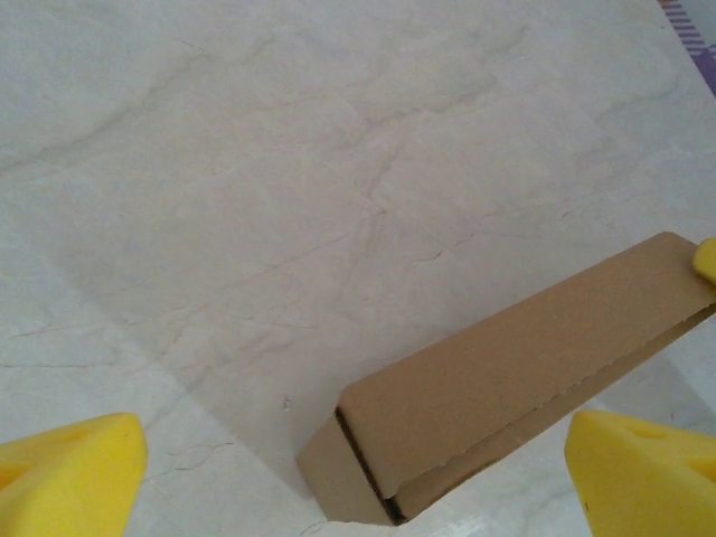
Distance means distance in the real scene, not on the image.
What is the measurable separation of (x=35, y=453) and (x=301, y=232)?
0.825 feet

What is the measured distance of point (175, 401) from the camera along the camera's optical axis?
0.258 metres

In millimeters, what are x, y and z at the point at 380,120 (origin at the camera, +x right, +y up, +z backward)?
(25, 126, -370)

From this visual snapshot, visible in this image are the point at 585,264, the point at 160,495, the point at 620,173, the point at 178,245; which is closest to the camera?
the point at 160,495

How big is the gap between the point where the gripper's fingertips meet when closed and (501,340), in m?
0.092

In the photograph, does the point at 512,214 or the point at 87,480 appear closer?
the point at 87,480

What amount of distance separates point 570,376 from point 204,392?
0.202m

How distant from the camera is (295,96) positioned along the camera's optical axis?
1.158 feet

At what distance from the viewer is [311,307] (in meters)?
0.300

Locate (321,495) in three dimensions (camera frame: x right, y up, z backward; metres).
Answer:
(-0.016, -0.123, -0.238)

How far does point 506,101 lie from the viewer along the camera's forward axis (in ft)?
1.381

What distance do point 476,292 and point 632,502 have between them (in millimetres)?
273

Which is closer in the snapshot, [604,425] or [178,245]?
[604,425]

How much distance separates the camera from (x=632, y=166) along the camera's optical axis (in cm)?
44.2

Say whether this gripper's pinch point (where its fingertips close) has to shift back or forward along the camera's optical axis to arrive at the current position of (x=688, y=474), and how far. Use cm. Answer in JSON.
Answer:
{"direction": "back", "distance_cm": 2.9}

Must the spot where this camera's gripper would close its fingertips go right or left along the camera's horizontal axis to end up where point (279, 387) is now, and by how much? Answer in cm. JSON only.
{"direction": "left", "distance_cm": 4.7}

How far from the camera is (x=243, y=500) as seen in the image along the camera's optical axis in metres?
0.252

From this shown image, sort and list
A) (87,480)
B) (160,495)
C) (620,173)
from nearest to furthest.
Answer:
1. (87,480)
2. (160,495)
3. (620,173)

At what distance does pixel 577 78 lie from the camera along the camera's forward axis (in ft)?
1.520

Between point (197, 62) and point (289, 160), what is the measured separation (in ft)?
0.349

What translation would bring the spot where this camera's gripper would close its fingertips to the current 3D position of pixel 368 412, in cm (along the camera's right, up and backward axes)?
(0.5, -1.2, -5.1)

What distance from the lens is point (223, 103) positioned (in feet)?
1.089

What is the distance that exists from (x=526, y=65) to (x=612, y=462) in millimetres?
461

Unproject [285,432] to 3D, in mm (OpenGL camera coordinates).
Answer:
(-41, -100, -270)

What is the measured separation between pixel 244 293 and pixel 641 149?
1.421 ft

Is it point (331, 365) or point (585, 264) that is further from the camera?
point (585, 264)

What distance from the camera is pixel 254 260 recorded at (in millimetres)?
300
